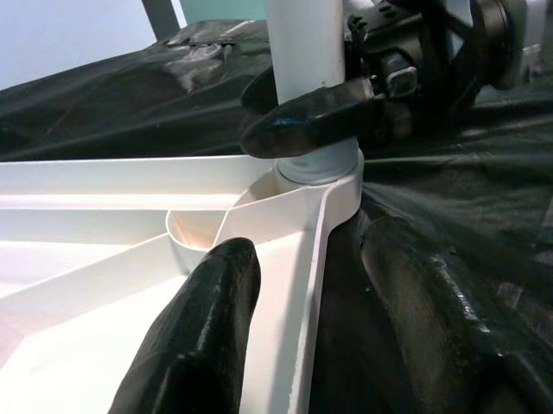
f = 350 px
Prompt: Give me the range from the camera to point x=407, y=161.
Response: Roughly 0.240 metres.

Prompt: From the camera's point of view, which is nearer: point x=413, y=191 or point x=311, y=110?
Response: Point x=311, y=110.

Prompt: Distance from camera to point x=207, y=90: does it exceed 0.2 metres? (Y/N)
Response: Y.

